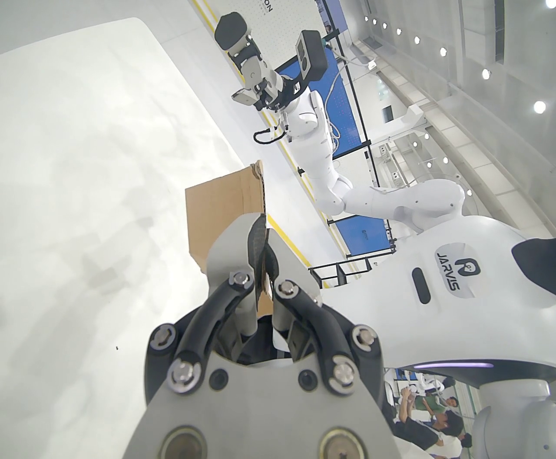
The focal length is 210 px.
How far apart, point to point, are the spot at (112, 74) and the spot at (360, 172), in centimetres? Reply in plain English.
Straight-line distance, the spot at (112, 74) to the spot at (360, 172): 370.6 cm.
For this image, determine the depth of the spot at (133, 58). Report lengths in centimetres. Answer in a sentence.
The range from the camera to the spot at (133, 58) is 41.9 cm.
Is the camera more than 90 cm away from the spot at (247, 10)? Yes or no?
yes
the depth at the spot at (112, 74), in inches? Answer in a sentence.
From the viewpoint of this photo, the spot at (112, 74) is 14.4 in away.
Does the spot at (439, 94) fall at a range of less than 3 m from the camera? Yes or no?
no
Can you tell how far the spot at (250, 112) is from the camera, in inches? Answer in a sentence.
Measured from the camera, the spot at (250, 112) is 100.8 in away.
